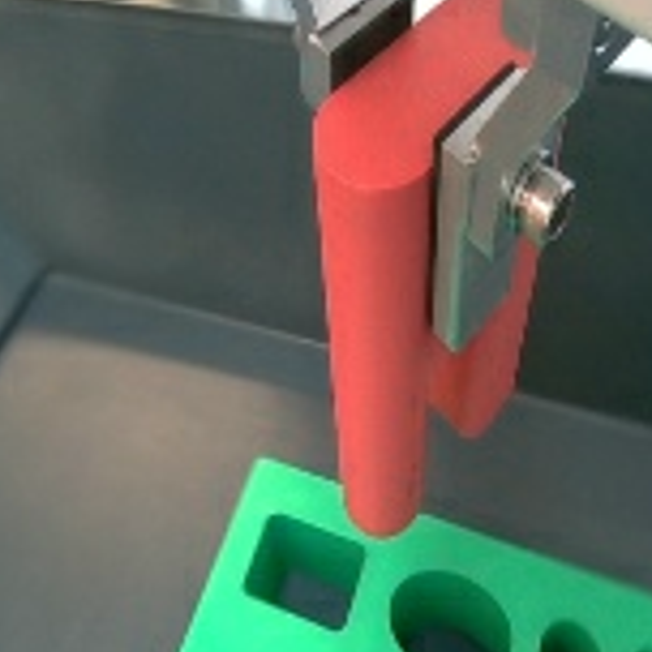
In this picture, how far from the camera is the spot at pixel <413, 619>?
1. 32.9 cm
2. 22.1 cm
1
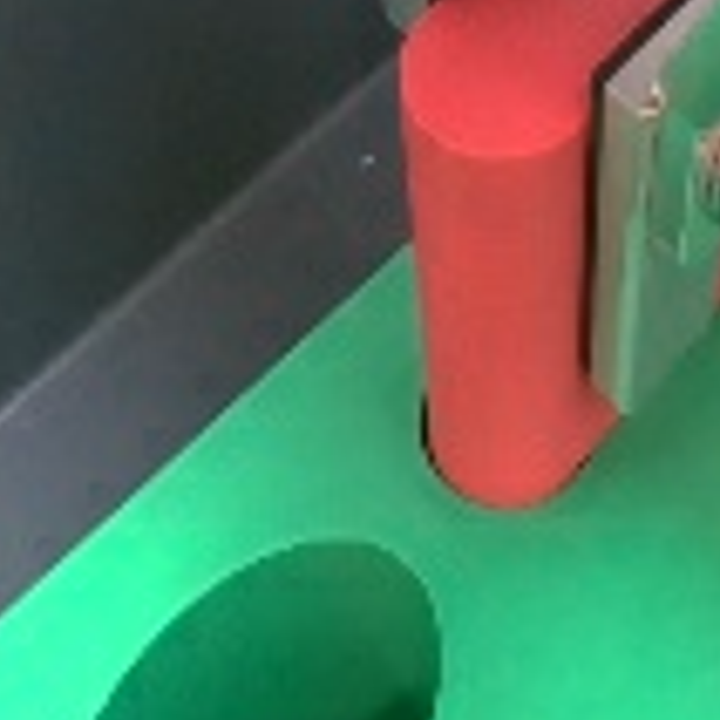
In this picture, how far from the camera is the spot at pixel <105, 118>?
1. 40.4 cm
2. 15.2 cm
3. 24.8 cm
3
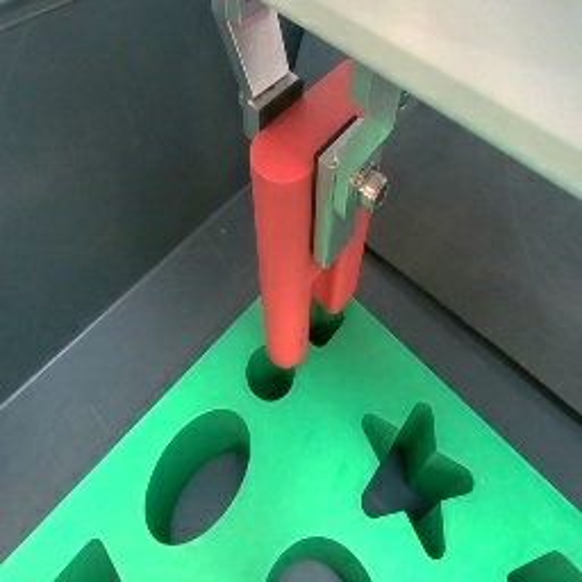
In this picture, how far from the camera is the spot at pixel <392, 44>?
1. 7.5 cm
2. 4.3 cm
1
